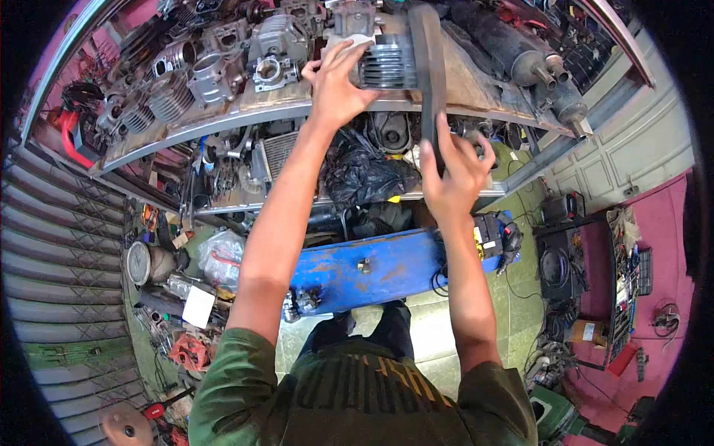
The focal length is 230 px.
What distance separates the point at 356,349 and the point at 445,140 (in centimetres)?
48.4

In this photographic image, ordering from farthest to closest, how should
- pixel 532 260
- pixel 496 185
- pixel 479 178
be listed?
pixel 532 260
pixel 496 185
pixel 479 178

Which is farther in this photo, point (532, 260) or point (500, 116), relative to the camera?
point (532, 260)

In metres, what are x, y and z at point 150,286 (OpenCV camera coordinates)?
(-1.372, 0.428, 1.071)

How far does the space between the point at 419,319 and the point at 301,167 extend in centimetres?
127.1

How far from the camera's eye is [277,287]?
0.304m

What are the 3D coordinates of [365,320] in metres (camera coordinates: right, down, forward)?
(0.086, 0.575, 1.276)

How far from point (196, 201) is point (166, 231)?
2.646 ft

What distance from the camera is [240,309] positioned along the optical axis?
0.830 feet

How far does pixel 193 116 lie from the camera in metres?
0.364

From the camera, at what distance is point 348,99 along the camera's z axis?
299mm

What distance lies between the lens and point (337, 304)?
858 mm

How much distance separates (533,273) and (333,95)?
1871 mm

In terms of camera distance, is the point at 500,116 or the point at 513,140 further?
the point at 513,140

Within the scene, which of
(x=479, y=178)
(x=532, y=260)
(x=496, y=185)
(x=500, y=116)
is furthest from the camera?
(x=532, y=260)

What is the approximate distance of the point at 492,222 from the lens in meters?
0.840

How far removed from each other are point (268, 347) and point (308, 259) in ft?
2.231

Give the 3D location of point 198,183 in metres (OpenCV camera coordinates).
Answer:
(-0.735, -0.196, 0.917)

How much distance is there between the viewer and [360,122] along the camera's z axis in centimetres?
87.3

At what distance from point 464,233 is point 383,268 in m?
0.621

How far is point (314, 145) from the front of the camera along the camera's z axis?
12.34 inches

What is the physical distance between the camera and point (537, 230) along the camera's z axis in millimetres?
1375

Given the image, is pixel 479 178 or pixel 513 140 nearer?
pixel 479 178
